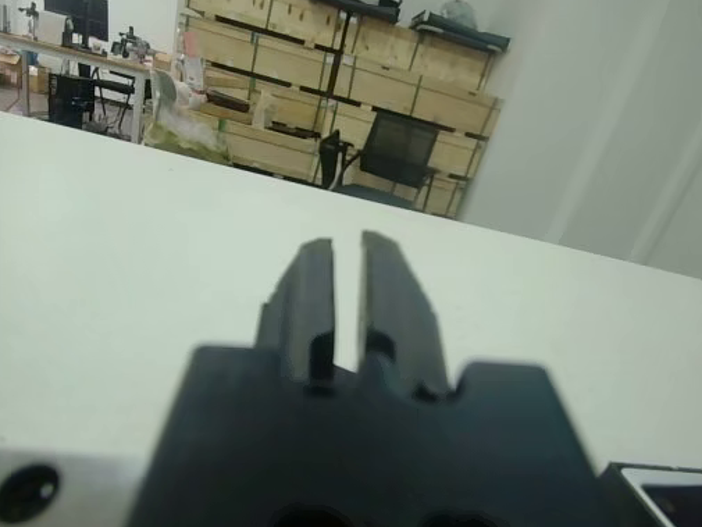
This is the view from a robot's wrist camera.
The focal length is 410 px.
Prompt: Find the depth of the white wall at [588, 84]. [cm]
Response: Close to 247.5 centimetres.

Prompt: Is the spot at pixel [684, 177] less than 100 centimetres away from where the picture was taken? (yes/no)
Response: no

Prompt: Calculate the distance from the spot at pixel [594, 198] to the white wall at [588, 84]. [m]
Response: I'd say 0.693 metres.

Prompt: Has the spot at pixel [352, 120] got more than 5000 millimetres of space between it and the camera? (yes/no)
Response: no

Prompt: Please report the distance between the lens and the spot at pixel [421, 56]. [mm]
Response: About 2298 millimetres from the camera.

